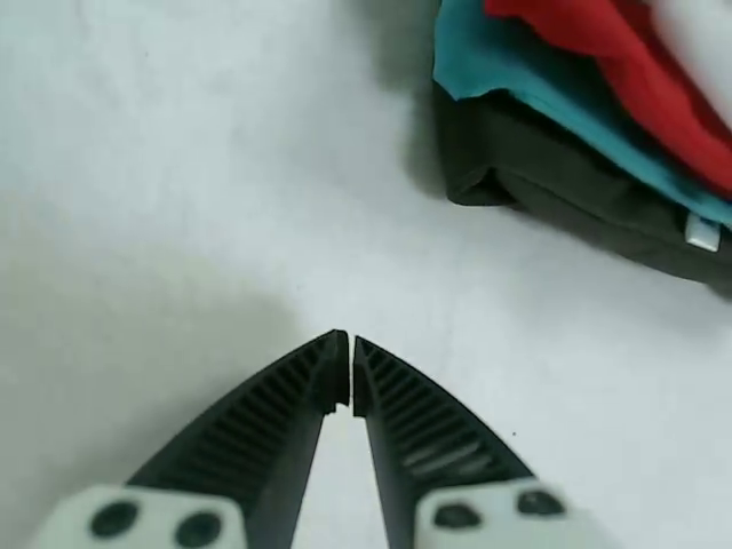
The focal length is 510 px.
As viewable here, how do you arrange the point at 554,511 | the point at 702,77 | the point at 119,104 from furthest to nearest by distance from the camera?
the point at 119,104, the point at 702,77, the point at 554,511

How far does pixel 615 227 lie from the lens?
6.39 inches

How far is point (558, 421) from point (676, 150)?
89mm

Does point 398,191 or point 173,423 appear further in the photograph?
point 398,191

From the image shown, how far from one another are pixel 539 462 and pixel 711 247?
9.0 centimetres

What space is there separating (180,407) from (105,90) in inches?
3.39

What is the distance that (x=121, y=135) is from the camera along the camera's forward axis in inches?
5.42

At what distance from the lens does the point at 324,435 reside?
0.469ft

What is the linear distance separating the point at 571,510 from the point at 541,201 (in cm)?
9.9

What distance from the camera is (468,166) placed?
0.482 feet

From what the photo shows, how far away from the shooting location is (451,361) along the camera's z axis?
0.16 metres

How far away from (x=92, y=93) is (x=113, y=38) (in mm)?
17

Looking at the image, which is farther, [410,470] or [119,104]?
[119,104]

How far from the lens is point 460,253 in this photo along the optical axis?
0.17 m

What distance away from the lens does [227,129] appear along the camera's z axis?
0.15 metres

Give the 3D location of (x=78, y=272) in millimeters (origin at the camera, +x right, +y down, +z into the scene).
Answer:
(-74, -1, 129)

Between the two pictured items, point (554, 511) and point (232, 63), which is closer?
point (554, 511)

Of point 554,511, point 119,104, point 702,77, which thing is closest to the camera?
point 554,511

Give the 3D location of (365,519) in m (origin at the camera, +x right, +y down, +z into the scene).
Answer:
(-0.003, 0.068, 0.143)

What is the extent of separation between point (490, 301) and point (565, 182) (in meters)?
0.04

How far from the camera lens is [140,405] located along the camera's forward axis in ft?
0.42

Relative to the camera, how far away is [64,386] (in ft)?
0.41

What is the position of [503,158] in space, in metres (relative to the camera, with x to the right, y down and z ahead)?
(0.035, -0.032, 0.142)
